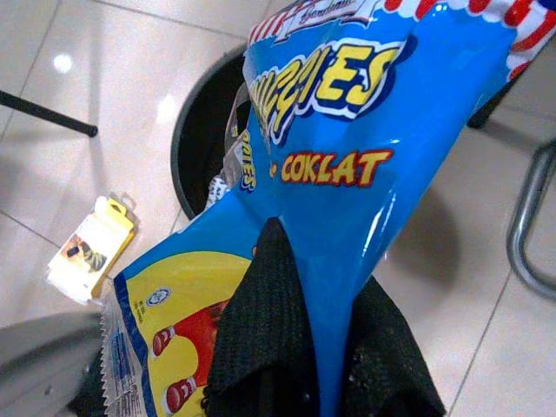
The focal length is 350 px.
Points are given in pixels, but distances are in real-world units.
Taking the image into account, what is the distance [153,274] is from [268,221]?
0.049 meters

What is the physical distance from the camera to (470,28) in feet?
0.210

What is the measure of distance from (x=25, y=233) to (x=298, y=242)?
992 mm

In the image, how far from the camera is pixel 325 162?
2.79 inches

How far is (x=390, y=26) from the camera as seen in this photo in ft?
0.231

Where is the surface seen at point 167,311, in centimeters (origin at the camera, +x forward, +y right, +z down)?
(10.7, -3.6, 3.3)

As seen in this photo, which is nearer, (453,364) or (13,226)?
(453,364)

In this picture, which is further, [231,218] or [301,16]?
[231,218]

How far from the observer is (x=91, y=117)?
2.661ft

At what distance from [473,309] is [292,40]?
1.856 feet

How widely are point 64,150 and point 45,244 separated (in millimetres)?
228

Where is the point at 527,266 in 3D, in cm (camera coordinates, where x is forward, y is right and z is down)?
(51.1, 36.2, 9.2)

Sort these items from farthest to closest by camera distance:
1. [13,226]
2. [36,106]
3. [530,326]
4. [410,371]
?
1. [13,226]
2. [36,106]
3. [530,326]
4. [410,371]

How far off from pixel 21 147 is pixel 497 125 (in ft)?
3.476

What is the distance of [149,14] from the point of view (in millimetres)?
797

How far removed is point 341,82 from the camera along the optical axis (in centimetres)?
7.4

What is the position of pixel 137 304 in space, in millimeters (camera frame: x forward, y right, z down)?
(115, -48, 34)

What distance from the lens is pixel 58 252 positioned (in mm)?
732

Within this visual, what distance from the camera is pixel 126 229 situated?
28.18 inches

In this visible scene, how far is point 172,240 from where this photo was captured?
0.129 meters

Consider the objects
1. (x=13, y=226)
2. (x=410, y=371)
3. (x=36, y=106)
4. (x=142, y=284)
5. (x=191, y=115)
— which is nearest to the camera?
(x=410, y=371)

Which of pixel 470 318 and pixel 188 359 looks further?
pixel 470 318

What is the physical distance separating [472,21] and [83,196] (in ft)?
2.888
